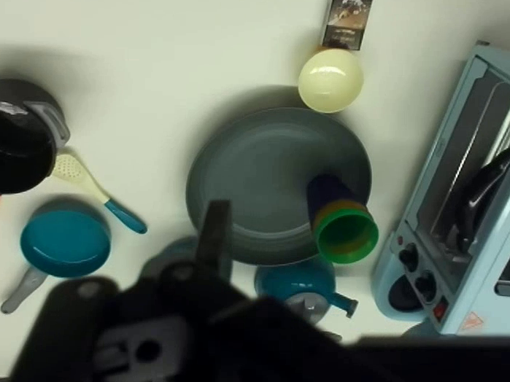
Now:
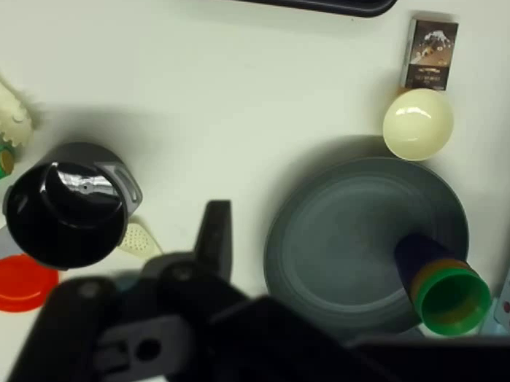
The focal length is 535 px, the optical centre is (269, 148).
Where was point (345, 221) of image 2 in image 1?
[262, 161]
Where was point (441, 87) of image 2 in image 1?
[356, 47]
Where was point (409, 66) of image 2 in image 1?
[327, 27]
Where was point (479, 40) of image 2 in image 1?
[395, 5]
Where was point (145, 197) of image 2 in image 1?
[74, 134]
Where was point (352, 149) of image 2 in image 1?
[271, 98]
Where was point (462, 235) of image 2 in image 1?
[366, 177]
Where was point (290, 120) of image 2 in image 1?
[214, 69]
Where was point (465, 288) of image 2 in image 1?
[360, 225]
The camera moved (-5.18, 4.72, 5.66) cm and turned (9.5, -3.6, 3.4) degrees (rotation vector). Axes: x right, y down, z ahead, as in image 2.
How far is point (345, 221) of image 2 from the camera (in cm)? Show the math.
In image 1: (262, 161)
Lens distortion: small
Corrected for the turn = (262, 161) rotated by (-9.5, 3.6, -3.4) degrees = (299, 250)
Shift in x = 299 - 345 = -46 px
Pixels from centre = 299 - 269 = 30 px
Depth = (focal length * move right - pixels from centre * move ahead) / shift = (535 * (-5.18) - 30 * 5.66) / (-46) = (-2771.3 - 169.8) / (-46) = -2941.1 / (-46) = 63.9 cm
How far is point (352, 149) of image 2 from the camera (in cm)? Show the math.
In image 1: (271, 98)
Lens distortion: small
Corrected for the turn = (271, 98) rotated by (-9.5, 3.6, -3.4) degrees = (304, 186)
Shift in x = 304 - 352 = -48 px
Pixels from centre = 304 - 269 = 35 px
Depth = (focal length * move right - pixels from centre * move ahead) / shift = (535 * (-5.18) - 35 * 5.66) / (-48) = (-2771.3 - 198.1) / (-48) = -2969.4 / (-48) = 61.9 cm
